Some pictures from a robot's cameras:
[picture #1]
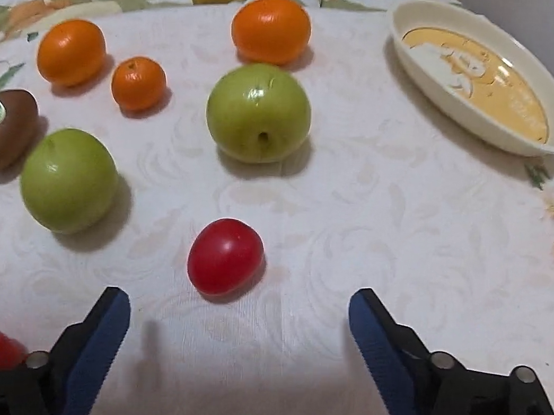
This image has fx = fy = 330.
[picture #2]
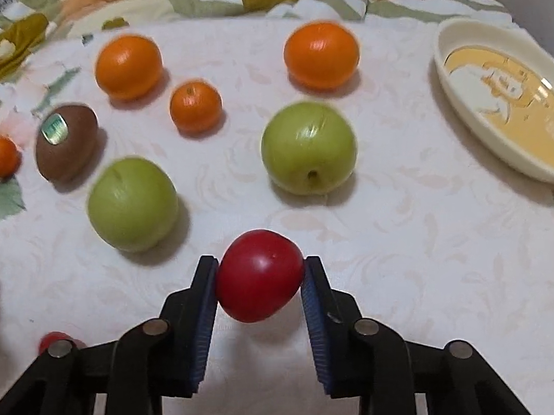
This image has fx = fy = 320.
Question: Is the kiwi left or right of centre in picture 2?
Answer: left

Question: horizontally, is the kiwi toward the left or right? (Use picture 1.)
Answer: left

